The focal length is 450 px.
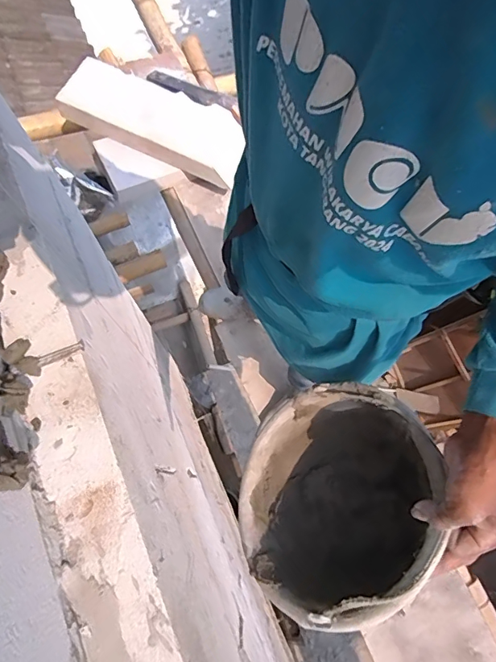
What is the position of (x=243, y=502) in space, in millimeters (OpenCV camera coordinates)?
(-6, 229, 594)

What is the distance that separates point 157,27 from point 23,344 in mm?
1642

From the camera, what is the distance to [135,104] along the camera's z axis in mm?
1390

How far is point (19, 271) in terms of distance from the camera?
0.510 meters

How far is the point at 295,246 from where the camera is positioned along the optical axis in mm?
385

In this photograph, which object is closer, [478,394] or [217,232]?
[478,394]

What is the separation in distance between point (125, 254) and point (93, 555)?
2186 mm

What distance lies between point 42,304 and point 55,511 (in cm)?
21.7

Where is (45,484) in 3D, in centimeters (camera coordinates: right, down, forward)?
(-19.8, 15.0, 43.6)

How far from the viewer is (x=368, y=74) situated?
20.9 centimetres

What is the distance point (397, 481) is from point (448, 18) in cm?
50.1

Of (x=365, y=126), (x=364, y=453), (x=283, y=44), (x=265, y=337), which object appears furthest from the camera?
(x=265, y=337)

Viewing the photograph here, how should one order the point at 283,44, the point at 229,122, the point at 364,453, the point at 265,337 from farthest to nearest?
the point at 229,122, the point at 265,337, the point at 364,453, the point at 283,44

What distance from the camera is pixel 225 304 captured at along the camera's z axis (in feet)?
4.306

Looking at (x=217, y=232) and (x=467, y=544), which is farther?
(x=217, y=232)

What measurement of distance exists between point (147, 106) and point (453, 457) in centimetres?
138.5

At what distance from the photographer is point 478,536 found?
387 mm

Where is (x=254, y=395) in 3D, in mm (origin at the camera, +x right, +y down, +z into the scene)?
(19, 186, 1283)

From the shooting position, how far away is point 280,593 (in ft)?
1.621

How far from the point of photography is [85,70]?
4.490ft

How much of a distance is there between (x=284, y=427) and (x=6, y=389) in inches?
13.50

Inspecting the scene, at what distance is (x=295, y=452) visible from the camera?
0.635 metres

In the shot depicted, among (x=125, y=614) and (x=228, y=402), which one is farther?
(x=228, y=402)
